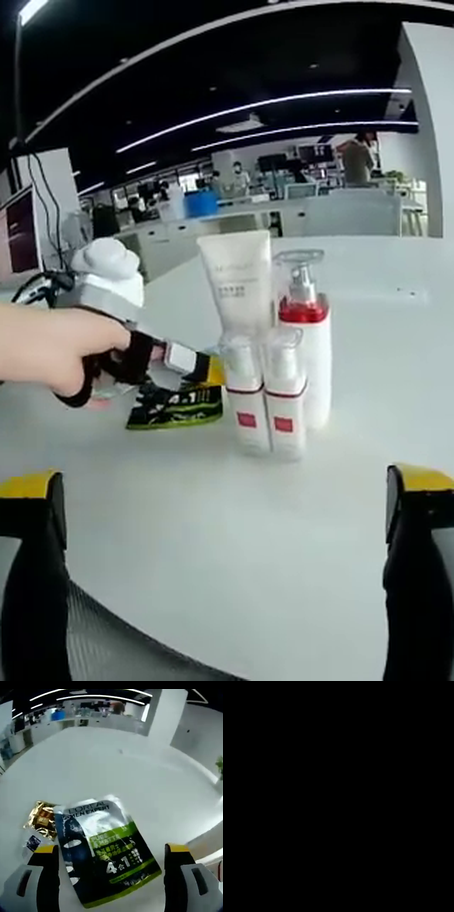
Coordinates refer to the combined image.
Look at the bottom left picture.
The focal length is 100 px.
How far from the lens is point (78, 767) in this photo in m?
0.229

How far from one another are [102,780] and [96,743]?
0.244m

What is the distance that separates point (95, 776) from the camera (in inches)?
8.38

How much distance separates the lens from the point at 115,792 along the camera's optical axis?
0.191 metres

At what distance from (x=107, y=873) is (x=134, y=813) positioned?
0.106 meters

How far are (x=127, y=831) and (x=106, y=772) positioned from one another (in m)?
0.148

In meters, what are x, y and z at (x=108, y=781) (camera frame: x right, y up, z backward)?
(-0.005, 0.040, -0.209)

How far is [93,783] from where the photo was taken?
197mm

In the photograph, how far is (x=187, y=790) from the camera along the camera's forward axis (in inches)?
10.17

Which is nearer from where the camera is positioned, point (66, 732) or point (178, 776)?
point (178, 776)

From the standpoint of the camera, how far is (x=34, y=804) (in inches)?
5.62

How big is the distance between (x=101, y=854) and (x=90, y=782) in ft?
0.454

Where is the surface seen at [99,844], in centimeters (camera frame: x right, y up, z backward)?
(-1.6, -5.9, -12.1)

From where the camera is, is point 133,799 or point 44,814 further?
point 133,799

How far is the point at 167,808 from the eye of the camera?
0.188 metres

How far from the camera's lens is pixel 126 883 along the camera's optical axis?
0.092 meters

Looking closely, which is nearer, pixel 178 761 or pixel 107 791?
pixel 107 791
